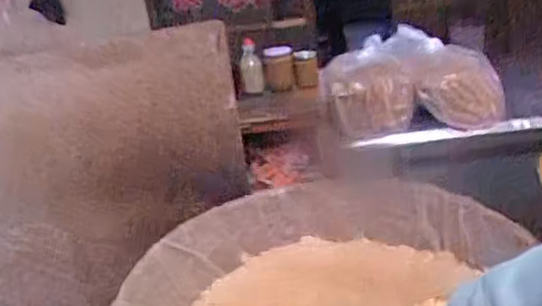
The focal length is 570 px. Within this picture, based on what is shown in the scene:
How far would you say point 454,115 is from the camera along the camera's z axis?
116.7 cm

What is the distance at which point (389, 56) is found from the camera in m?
1.301

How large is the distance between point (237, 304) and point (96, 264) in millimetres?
535

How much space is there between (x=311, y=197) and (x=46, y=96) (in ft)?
2.240

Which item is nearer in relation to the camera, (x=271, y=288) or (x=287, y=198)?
(x=271, y=288)

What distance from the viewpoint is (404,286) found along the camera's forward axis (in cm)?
114.2

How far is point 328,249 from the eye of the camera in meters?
1.290

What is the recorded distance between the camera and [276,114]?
1341 millimetres

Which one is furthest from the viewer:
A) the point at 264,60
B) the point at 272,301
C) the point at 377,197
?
the point at 264,60

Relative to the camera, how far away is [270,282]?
1196 millimetres

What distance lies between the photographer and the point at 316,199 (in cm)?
133.3

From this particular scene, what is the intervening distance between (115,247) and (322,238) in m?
0.548

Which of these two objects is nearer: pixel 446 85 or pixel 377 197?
pixel 446 85

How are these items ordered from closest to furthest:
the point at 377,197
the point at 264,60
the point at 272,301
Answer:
the point at 272,301 < the point at 377,197 < the point at 264,60

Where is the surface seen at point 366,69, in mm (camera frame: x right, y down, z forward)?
(210, -182, 1250)

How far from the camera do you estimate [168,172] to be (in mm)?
1398

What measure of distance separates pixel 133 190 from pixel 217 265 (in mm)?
283

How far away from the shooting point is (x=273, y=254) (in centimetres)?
128.7

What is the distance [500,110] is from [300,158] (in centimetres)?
47.9

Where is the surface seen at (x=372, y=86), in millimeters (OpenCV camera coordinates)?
(213, -139, 1202)

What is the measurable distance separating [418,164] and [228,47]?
1.698 feet

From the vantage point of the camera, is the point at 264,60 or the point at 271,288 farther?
the point at 264,60

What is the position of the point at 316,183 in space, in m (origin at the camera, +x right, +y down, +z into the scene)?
(0.106, 0.071, 1.324)
